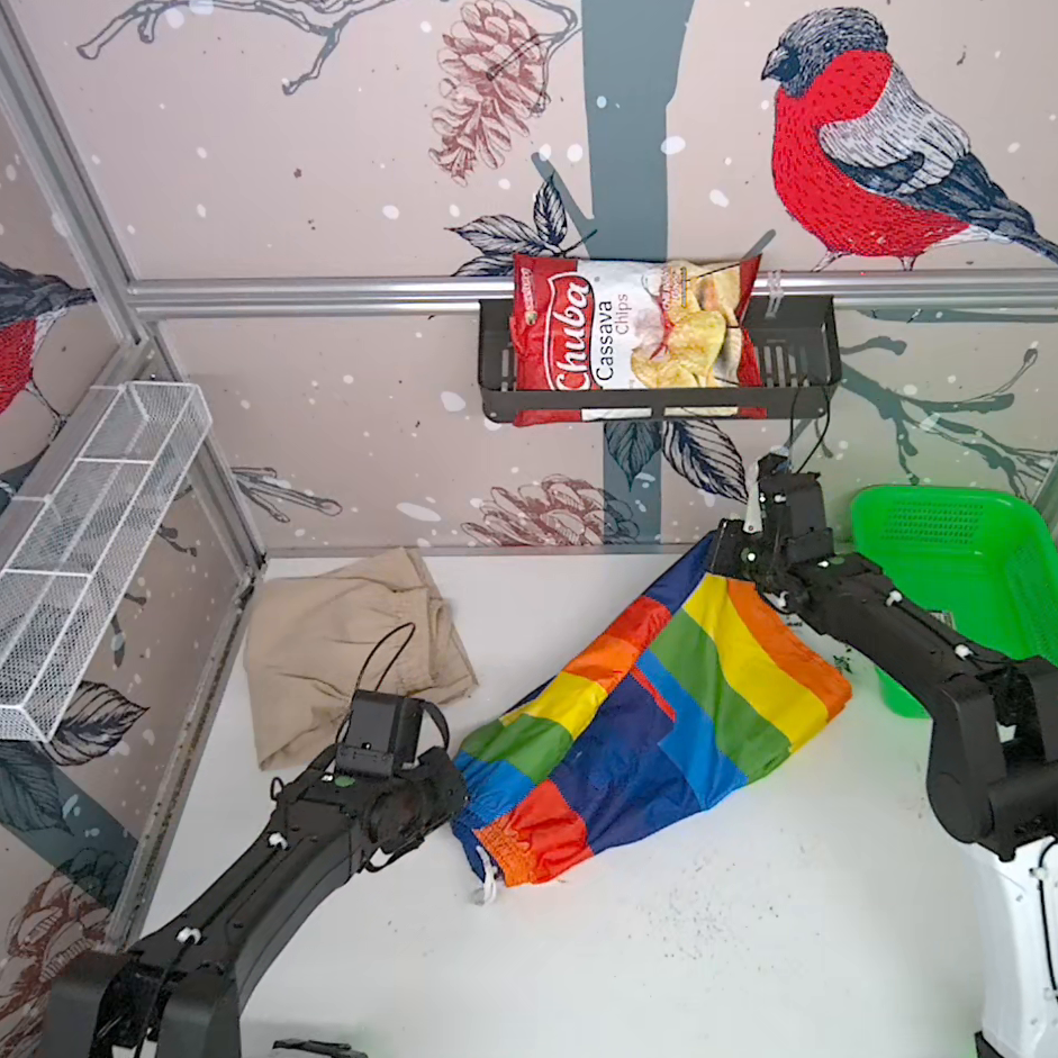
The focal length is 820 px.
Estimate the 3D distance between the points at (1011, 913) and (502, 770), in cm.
50.6
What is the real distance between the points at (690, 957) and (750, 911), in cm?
8.5
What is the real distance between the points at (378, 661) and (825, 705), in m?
0.570
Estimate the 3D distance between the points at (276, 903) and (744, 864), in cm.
55.7
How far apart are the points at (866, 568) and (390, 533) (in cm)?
76.8
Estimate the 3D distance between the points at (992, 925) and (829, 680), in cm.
40.5
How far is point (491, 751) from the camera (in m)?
0.940
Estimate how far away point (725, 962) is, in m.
0.851
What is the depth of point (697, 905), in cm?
89.2
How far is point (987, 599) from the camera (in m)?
1.193
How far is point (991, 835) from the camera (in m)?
0.604
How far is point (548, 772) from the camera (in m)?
0.909
